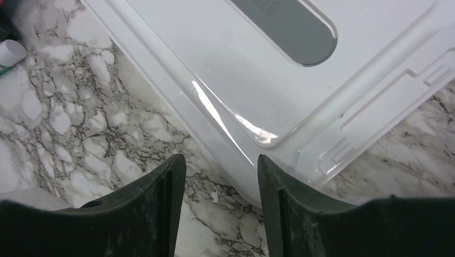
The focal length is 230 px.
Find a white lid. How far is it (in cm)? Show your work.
Pixel: (13, 52)
Opposite edges: (13, 40), (13, 65)
Apparent span = 65 - 40 = 25 px
Actual span ≈ 2.5 cm
Depth = focal length · actual span / apparent span = 230 · 2.5 / 25 = 23.0 cm
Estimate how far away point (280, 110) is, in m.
0.164
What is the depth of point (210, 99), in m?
0.179
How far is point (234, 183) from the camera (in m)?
0.179
